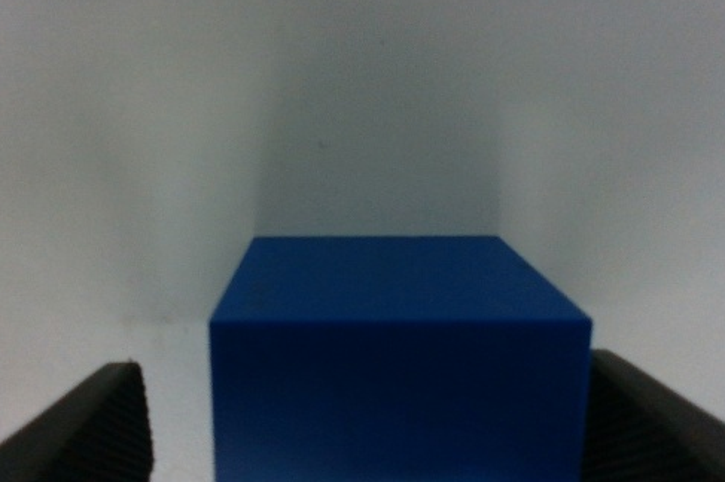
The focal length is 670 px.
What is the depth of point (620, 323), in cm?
13.9
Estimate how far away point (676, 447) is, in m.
0.085
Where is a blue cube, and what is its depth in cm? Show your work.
Position in the image: (399, 371)
Opposite edges: (212, 377), (588, 377)
Apparent size = 588 - 212 = 376 px
Actual size ≈ 5.7 cm
Distance from the camera = focal length * actual size / apparent size = 670 * 5.7 / 376 = 10.2 cm
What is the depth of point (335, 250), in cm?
12.8
